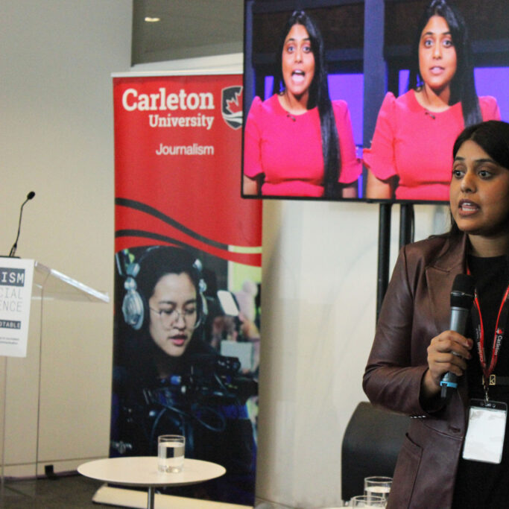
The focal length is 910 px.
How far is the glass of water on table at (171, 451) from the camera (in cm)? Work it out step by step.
Opposite edges: (171, 434), (171, 473)
Physical size ≈ 15.1 cm
Apparent size = 473 - 434 = 39 px
Depth = focal length · physical size / apparent size = 910 · 15.1 / 39 = 352.3 cm
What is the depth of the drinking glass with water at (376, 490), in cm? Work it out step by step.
Opposite edges: (363, 488), (391, 488)
Physical size ≈ 7.1 cm
Apparent size = 391 - 363 = 28 px
Depth = focal length · physical size / apparent size = 910 · 7.1 / 28 = 230.8 cm
